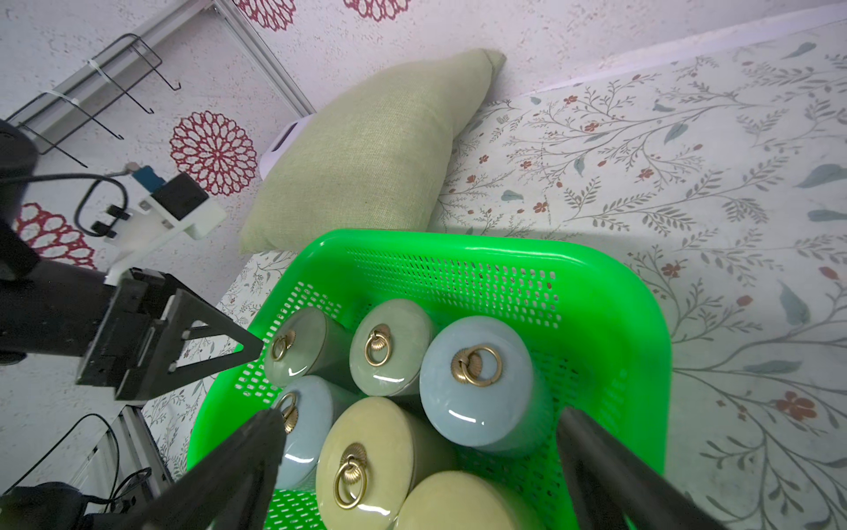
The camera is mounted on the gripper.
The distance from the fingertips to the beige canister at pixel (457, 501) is 0.100 m.
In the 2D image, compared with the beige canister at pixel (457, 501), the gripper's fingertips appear higher.
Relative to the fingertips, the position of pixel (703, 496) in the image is lower.
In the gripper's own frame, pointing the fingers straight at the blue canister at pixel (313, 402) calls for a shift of 0.091 m to the left and 0.123 m down.
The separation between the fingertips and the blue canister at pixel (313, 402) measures 0.189 m.
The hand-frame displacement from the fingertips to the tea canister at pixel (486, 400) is 0.039 m to the right, 0.064 m down and 0.063 m forward.
